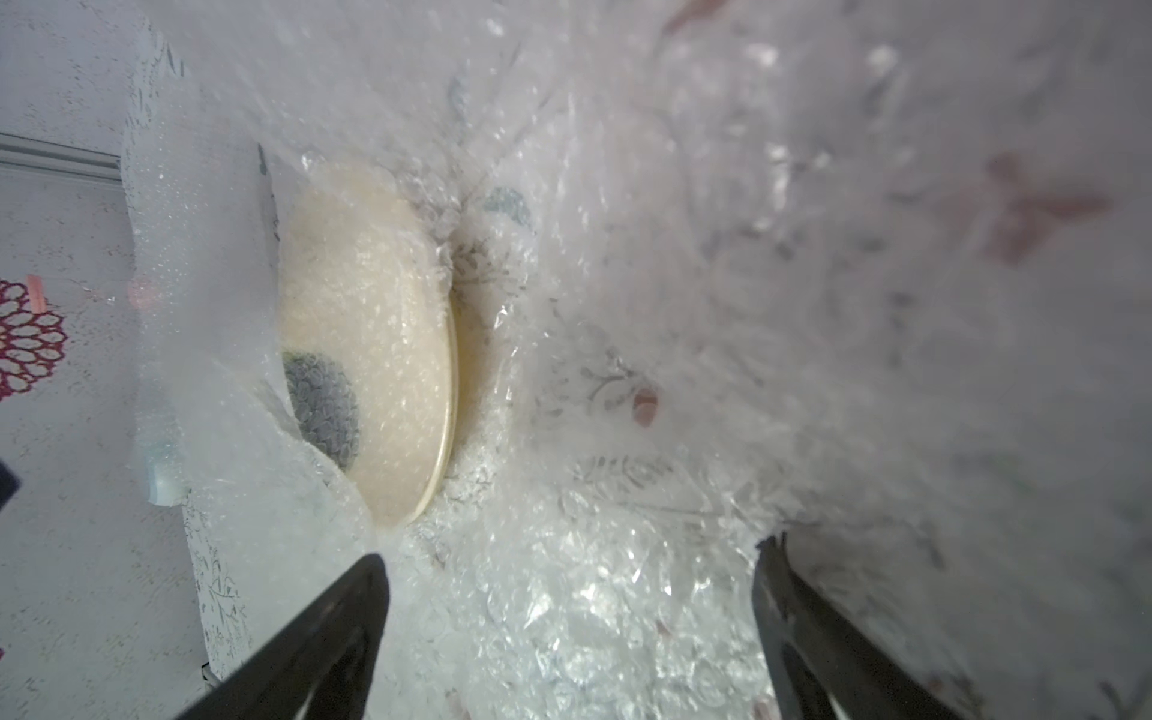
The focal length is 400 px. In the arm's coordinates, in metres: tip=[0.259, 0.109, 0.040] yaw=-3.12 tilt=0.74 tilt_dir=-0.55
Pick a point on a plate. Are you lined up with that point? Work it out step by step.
Plate: at (374, 348)
Where the gripper would land if lowered vertically: (639, 525)
Gap right in the picture ≈ -0.137 m
Gap up in the picture ≈ 0.043 m
Picture right, in the arm's axes = (cos(yaw), sin(yaw)) = (cos(-3.12), sin(-3.12)) = (-1.000, -0.022)
Picture up, in the arm's axes = (-sin(yaw), cos(yaw)) = (0.022, -1.000)
Move = gap right × picture right + gap up × picture up = -0.137 × (-1.000, -0.022) + 0.043 × (0.022, -1.000) = (0.138, -0.040) m
Target = tip + move = (0.259, 0.109) + (0.138, -0.040) = (0.397, 0.069) m
Length of the move = √(0.138² + (-0.040)²) = 0.144 m
Lined up (within 0.02 m)? 0.144 ≥ 0.02, so no
